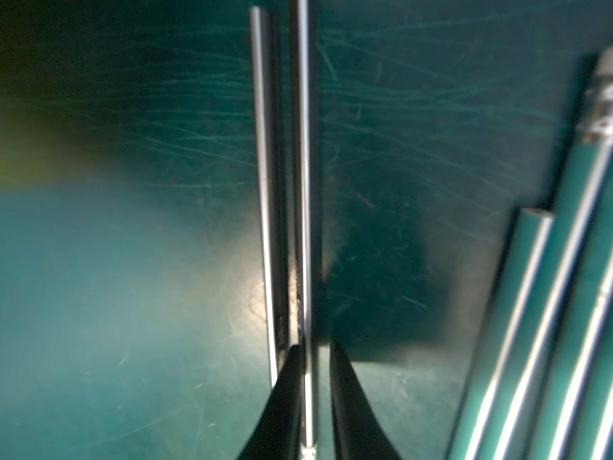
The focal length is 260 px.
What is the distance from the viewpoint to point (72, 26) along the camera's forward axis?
8.3cm

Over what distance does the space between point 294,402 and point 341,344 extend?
29mm

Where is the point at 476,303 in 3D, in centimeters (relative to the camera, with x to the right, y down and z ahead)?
(5.5, 2.2, 8.3)

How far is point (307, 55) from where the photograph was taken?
2.78 inches

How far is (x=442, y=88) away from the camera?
6.8 centimetres

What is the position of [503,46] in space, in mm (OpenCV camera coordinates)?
(49, -43, 62)

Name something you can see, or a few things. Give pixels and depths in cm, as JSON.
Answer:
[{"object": "black pencil", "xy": [305, 160], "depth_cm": 7.8}, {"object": "neighbour pencil", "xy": [264, 160], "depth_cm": 8.1}, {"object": "mat", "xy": [105, 358], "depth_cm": 13.1}]

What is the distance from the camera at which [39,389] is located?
0.496ft

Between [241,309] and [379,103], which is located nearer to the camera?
[379,103]

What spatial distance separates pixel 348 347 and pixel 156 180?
91 millimetres

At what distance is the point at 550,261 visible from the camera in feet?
0.24

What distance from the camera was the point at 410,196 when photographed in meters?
0.08

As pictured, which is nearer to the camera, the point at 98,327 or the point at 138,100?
the point at 138,100

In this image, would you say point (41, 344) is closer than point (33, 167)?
No

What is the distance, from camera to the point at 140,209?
3.91 inches

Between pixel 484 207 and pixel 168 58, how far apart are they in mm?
105

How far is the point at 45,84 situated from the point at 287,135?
3.54 inches

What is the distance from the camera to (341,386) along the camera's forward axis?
0.08m
